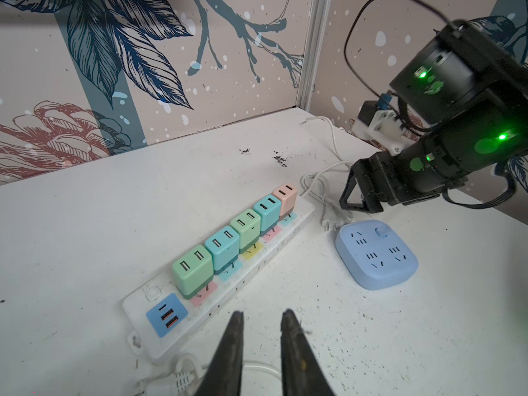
Q1. How far off is the long power strip at (202, 307) from the hand's fingertips?
1) 45.2 cm
2) 18.9 cm
3) 12.2 cm
4) 29.2 cm
A1. 2) 18.9 cm

